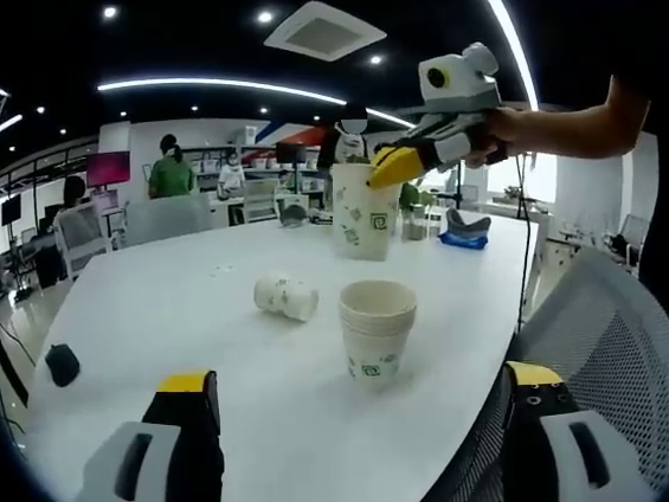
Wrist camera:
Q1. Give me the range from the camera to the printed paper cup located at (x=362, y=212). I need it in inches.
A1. 8.6

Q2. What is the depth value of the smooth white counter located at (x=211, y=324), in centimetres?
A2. 35.4

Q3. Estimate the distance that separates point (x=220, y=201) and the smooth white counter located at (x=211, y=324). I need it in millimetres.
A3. 2952

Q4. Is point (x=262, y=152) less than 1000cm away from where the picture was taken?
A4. yes

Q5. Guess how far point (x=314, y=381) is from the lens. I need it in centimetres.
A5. 25.1

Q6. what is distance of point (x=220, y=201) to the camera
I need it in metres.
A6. 2.919

